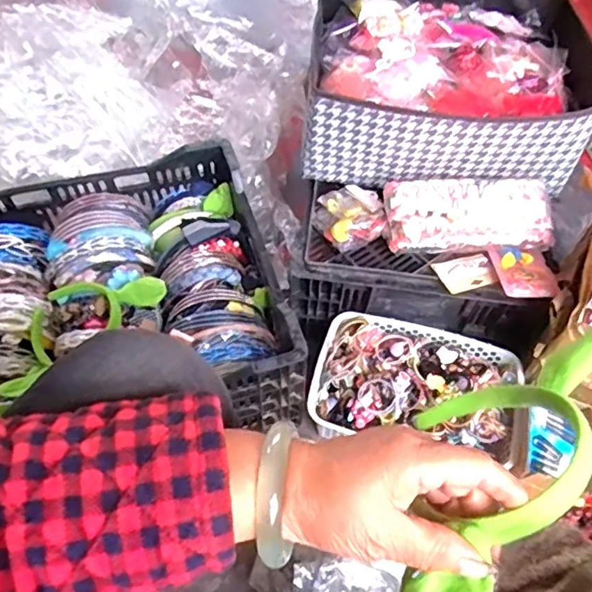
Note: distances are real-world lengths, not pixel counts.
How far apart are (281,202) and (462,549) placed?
0.884m

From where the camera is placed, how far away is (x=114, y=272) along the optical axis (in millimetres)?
781

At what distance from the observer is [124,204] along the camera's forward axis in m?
0.852

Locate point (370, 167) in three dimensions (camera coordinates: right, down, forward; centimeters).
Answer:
(11.2, -19.2, 82.0)

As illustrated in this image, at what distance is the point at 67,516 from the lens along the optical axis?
0.856 ft

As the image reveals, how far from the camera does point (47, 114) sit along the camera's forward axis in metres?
0.893

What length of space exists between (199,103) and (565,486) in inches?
42.83

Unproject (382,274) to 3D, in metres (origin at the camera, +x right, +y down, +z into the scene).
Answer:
(0.125, -0.030, 0.788)

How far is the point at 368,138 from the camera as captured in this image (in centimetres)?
76.1

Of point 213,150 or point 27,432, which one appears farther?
point 213,150

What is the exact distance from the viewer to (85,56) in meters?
0.862

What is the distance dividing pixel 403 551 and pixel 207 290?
564 millimetres

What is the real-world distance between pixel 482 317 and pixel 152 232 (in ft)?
1.703

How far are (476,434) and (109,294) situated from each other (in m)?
0.534

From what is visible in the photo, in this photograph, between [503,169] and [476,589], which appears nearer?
[476,589]

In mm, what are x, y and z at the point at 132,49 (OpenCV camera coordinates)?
(-328, -496, 1139)

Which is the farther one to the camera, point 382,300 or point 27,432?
point 382,300

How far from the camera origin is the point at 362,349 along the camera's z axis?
32.18 inches

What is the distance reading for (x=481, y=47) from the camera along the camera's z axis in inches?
31.38

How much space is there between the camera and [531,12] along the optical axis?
0.912 m

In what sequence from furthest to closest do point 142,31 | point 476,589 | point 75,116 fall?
1. point 142,31
2. point 75,116
3. point 476,589

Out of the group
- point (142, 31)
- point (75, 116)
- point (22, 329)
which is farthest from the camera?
point (142, 31)

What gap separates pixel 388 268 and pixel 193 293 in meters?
0.285
